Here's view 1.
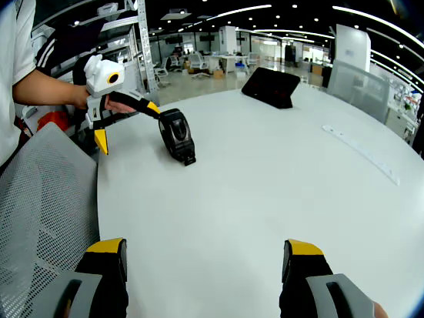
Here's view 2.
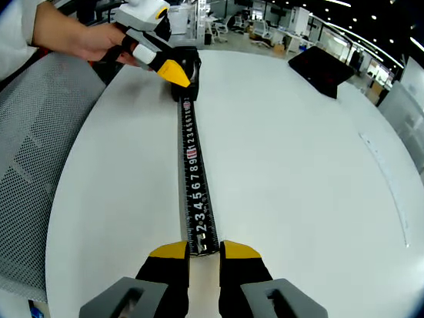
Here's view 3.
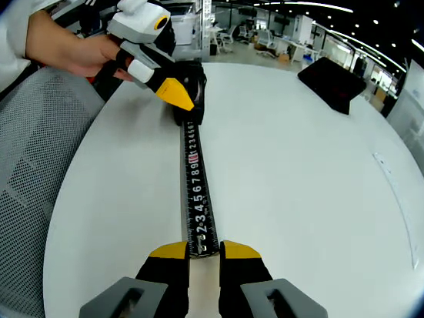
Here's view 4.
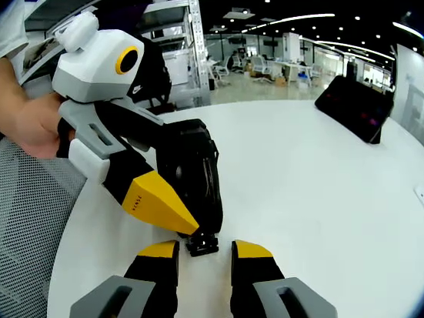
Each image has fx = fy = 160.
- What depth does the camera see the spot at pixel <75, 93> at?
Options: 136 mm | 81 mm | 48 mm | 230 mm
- 81 mm
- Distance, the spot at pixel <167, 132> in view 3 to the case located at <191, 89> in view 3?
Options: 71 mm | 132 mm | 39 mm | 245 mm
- 71 mm
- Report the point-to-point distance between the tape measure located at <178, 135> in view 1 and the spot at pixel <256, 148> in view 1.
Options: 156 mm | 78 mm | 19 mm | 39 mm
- 156 mm
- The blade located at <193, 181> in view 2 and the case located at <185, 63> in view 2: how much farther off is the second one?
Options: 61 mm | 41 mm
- 61 mm
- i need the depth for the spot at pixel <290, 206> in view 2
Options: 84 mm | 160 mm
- 160 mm
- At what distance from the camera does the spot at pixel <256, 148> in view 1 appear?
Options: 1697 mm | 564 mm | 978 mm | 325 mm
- 325 mm
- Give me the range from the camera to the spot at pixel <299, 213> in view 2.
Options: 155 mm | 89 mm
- 155 mm
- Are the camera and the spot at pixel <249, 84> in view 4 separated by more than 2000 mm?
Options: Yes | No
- Yes
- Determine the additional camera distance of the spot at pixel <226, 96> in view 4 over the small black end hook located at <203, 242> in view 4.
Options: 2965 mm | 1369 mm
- 2965 mm
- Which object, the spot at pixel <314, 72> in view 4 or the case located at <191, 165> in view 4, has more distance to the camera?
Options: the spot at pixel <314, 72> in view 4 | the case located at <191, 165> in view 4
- the spot at pixel <314, 72> in view 4
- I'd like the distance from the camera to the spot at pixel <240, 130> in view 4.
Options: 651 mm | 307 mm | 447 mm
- 307 mm
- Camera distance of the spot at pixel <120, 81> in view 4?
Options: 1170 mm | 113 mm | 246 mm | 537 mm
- 113 mm
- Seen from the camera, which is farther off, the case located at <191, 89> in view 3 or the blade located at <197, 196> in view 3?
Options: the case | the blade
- the case
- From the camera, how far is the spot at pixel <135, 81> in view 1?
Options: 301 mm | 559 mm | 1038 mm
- 1038 mm
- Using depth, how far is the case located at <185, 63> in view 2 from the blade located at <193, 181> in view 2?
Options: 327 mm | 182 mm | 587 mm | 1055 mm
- 182 mm
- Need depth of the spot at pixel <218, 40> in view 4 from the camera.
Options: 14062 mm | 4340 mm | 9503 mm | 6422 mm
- 4340 mm
